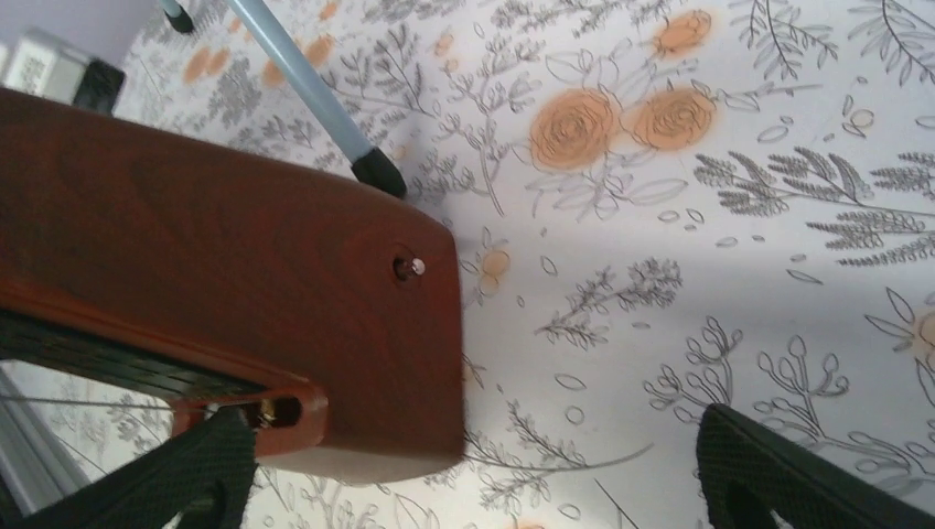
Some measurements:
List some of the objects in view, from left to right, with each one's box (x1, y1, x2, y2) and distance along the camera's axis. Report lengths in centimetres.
1. white and black plastic object: [0, 28, 126, 115]; 19.4 cm
2. gray metal stand: [0, 369, 90, 516]; 36.6 cm

